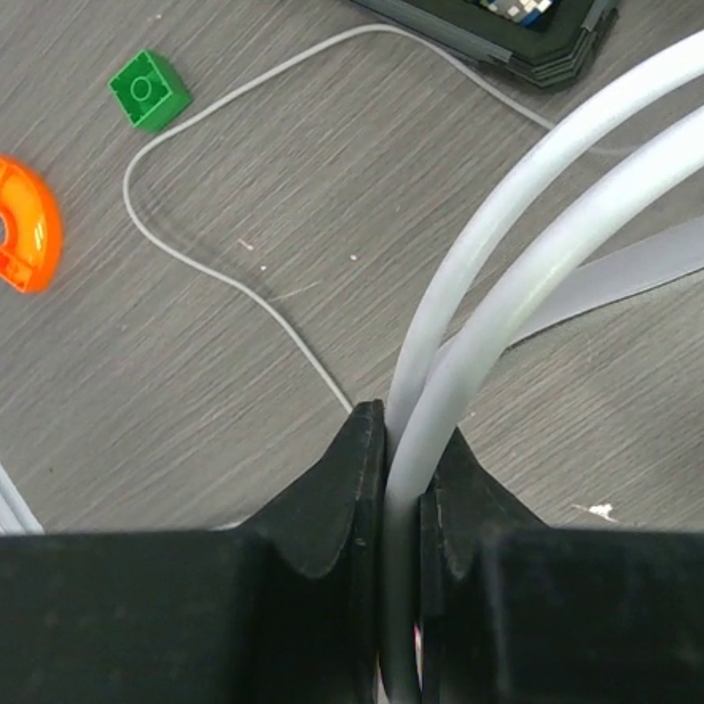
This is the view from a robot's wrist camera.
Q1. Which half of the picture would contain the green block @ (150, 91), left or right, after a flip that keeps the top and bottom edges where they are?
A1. right

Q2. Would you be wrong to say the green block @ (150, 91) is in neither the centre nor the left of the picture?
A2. yes

